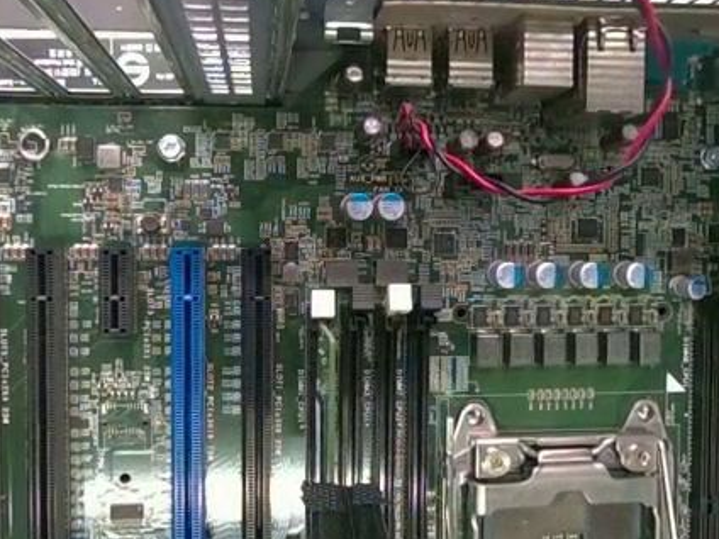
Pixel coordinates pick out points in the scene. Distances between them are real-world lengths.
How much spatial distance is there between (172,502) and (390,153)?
0.12 m

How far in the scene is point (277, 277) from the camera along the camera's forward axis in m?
0.20

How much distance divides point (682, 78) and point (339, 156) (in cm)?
11.2

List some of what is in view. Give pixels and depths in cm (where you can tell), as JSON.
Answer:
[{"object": "red wire", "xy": [572, 192]}, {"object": "cpu socket", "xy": [567, 492], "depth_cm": 21.5}]

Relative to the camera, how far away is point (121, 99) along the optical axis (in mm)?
188

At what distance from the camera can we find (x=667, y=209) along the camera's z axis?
0.722ft

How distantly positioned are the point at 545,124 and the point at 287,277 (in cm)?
9.4

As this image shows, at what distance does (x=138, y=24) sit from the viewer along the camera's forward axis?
128 mm

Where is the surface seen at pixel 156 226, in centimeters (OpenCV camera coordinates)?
(-6.1, -1.3, 19.6)

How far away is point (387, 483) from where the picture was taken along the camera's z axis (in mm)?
208

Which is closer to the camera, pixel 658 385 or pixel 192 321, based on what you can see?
pixel 192 321

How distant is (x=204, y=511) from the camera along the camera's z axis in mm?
199

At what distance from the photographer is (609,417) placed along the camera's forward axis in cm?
21.9

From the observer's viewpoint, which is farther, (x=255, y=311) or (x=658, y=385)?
(x=658, y=385)

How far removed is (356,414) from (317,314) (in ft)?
0.13

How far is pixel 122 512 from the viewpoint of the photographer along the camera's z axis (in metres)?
0.20

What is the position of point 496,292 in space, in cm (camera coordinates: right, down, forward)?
(4.2, 0.7, 21.2)
